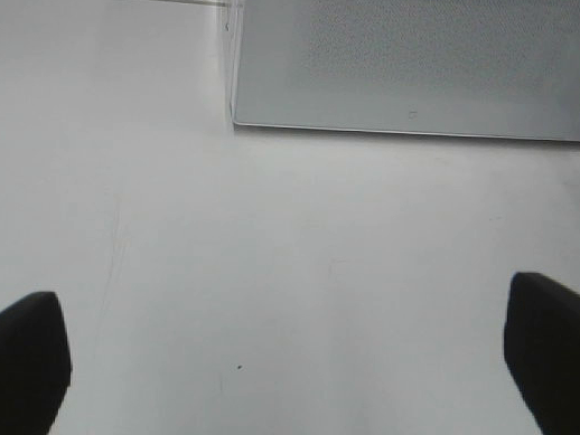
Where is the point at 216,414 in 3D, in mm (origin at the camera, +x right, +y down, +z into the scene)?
(-40, 107, 311)

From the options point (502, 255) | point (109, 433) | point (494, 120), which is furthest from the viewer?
point (494, 120)

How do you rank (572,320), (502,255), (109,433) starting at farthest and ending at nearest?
(502,255) → (109,433) → (572,320)

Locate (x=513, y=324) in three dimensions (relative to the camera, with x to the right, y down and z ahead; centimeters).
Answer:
(4.7, 2.3, 12.0)

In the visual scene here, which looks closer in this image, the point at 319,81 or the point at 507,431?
the point at 507,431

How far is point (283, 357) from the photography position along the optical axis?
0.335m

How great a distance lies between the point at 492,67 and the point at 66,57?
37.3 centimetres

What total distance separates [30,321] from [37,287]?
26.9 centimetres

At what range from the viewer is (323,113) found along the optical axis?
0.444 m

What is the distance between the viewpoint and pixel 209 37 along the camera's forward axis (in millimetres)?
548

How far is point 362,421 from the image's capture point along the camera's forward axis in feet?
1.033

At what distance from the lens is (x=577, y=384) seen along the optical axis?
3.88 inches

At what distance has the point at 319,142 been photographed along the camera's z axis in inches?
18.14

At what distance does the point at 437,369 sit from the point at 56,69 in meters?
0.403

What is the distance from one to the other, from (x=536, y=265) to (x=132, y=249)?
283 millimetres

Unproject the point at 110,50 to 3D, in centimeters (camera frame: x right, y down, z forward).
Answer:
(-17.0, -15.8, 51.8)

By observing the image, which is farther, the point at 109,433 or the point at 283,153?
the point at 283,153

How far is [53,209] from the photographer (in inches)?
15.40

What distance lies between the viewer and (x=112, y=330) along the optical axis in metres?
0.336

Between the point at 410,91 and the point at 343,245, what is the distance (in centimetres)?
14.0

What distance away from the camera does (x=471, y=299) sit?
0.374 m

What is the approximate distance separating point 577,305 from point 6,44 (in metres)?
0.547

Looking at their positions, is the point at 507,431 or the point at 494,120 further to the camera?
the point at 494,120
